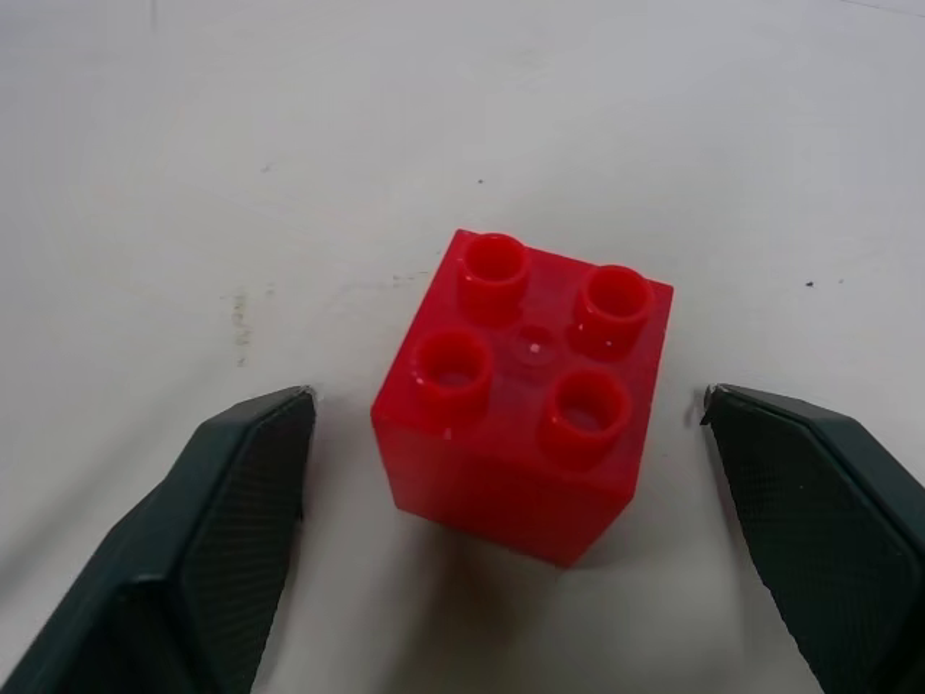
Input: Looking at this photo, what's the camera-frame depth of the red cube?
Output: 7.1cm.
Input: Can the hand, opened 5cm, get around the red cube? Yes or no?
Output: Yes.
